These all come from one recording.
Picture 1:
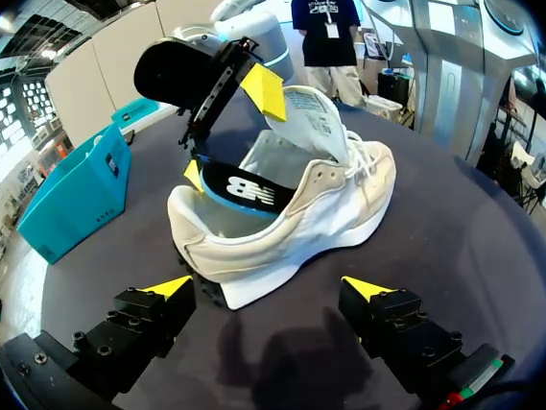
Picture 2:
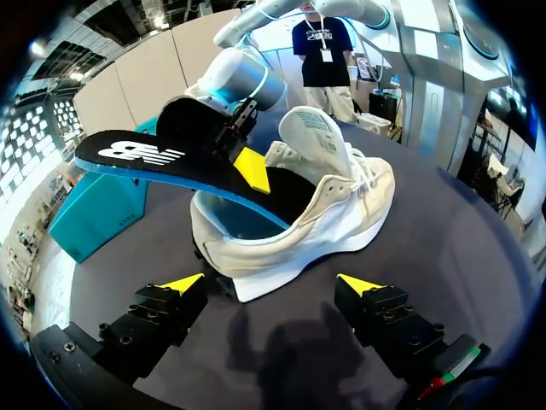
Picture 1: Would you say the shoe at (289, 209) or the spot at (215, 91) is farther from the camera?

the spot at (215, 91)

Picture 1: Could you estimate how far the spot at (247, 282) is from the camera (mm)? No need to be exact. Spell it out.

one hundred seventy-five millimetres

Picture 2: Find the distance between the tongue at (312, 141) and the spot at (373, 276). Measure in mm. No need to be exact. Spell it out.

one hundred sixty-seven millimetres

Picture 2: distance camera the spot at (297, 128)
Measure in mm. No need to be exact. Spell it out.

one hundred sixty-five millimetres

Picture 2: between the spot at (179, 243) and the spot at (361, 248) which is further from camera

the spot at (179, 243)

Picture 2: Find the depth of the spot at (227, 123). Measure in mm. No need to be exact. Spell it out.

one hundred ninety-one millimetres

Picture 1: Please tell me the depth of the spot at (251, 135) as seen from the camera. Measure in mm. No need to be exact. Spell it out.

four hundred fifty-seven millimetres

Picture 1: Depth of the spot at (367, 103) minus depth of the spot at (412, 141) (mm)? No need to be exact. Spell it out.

one thousand six hundred twenty millimetres

